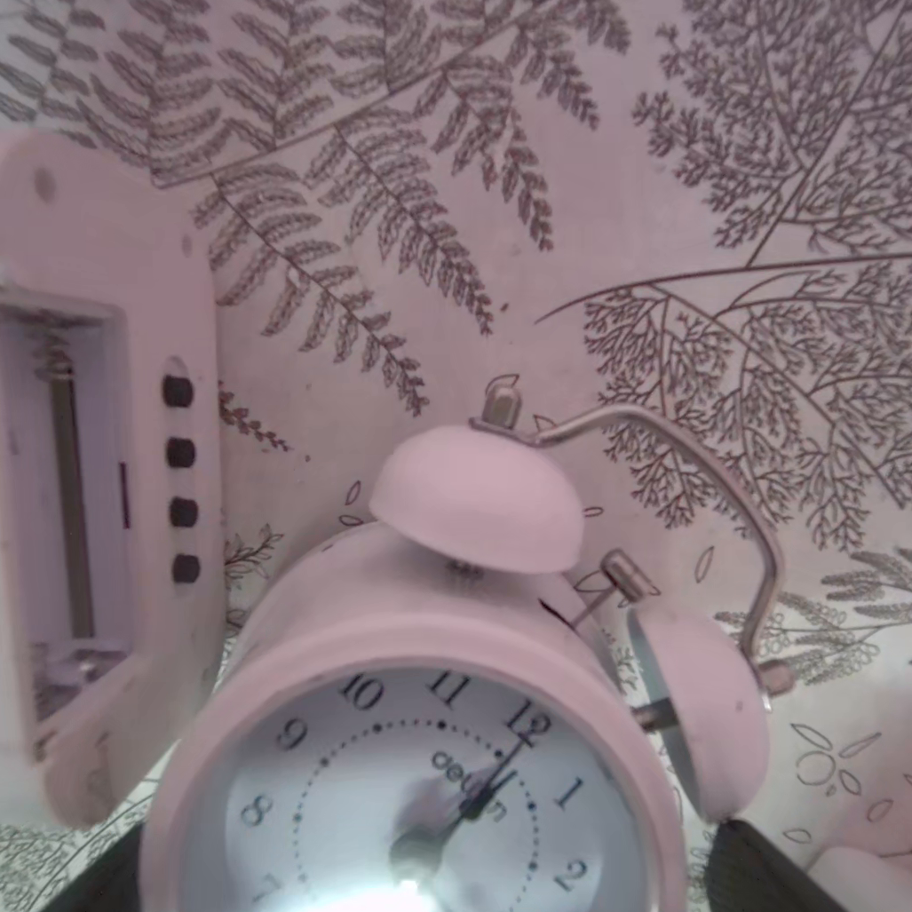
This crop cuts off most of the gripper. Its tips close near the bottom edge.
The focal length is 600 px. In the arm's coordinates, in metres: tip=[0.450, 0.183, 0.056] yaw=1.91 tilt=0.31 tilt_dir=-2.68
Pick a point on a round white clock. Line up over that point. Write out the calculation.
Round white clock: pixel (417, 856)
Spot straight below the gripper: (443, 863)
Offset right in the picture ~ -0.004 m
Offset up in the picture ~ 0.004 m
Picture right, in the arm's axes = (cos(yaw), sin(yaw)) = (cos(1.91), sin(1.91)) = (-0.333, 0.943)
Picture up, in the arm's axes = (-sin(yaw), cos(yaw)) = (-0.943, -0.333)
Move = offset right * picture right + offset up * picture up = -0.004 * (-0.333, 0.943) + 0.004 * (-0.943, -0.333) = (-0.002, -0.005) m
New position = tip + move = (0.450, 0.183) + (-0.002, -0.005) = (0.448, 0.178) m
Distance to move = sqrt((-0.002)**2 + (-0.005)**2) = 0.005 m
Lined up to begin with (within 0.02 m)? 0.005 < 0.02, so yes
